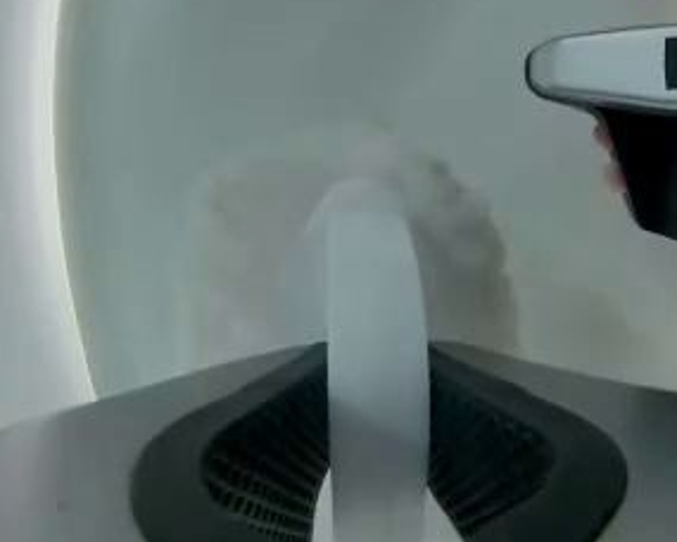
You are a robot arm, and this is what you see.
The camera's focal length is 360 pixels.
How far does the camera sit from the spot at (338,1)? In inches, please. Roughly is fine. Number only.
10

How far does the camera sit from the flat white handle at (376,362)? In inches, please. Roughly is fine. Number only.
4

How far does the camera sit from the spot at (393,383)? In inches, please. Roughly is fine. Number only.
4

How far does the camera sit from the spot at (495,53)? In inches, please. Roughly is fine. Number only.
10

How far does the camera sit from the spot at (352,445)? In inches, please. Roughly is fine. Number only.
4

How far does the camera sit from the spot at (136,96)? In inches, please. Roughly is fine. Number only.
13

